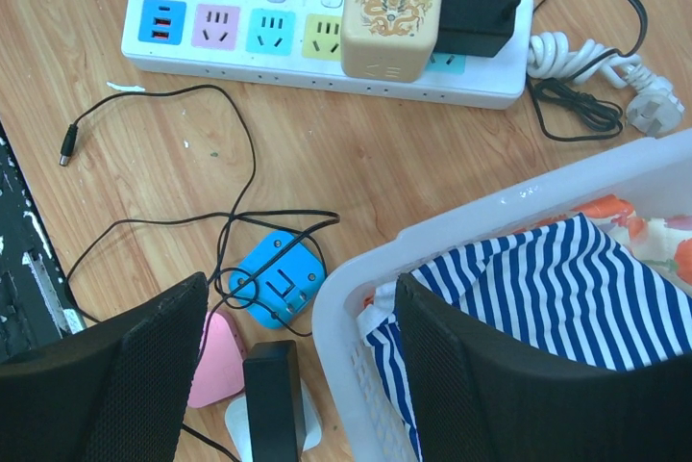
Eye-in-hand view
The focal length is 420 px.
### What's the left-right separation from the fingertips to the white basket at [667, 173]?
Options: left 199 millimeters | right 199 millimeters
right 199 millimeters

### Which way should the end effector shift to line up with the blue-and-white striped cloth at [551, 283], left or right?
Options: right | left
right

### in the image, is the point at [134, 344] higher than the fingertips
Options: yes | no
no

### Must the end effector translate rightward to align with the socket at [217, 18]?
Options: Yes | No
No

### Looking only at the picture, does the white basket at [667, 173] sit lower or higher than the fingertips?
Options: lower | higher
higher

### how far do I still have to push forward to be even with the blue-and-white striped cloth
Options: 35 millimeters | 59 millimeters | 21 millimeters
59 millimeters

